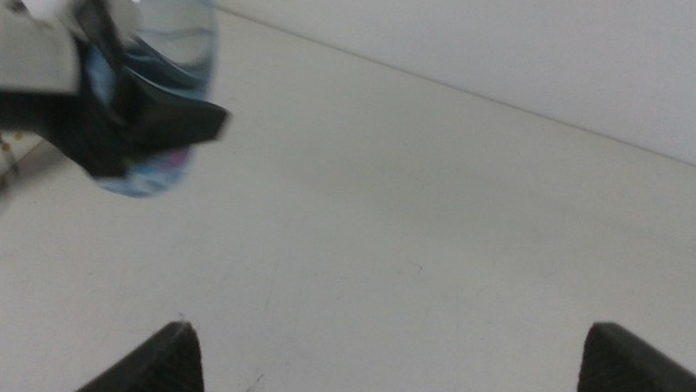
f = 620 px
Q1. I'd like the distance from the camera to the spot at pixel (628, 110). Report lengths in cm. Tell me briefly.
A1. Roughly 57.1 centimeters from the viewpoint.

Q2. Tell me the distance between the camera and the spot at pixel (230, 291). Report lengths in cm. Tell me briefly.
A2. About 51.0 centimeters.

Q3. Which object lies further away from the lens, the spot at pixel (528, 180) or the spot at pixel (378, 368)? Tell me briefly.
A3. The spot at pixel (528, 180), I'd say.

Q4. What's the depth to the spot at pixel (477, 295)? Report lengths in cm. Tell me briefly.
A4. I'd estimate 50.2 centimeters.

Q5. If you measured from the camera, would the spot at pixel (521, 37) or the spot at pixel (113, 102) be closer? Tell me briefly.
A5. Pretty sure it's the spot at pixel (113, 102).

